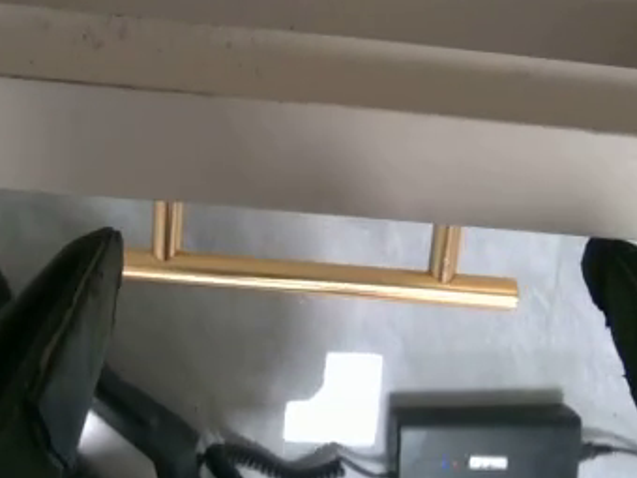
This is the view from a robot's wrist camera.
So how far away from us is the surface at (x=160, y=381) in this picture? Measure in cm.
about 69.3 centimetres

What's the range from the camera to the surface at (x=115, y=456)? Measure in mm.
about 432 millimetres

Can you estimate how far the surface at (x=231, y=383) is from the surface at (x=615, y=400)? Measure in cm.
about 46.5 centimetres

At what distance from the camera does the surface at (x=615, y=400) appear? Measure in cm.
about 73.7 centimetres

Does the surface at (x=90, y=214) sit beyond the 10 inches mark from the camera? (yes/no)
yes

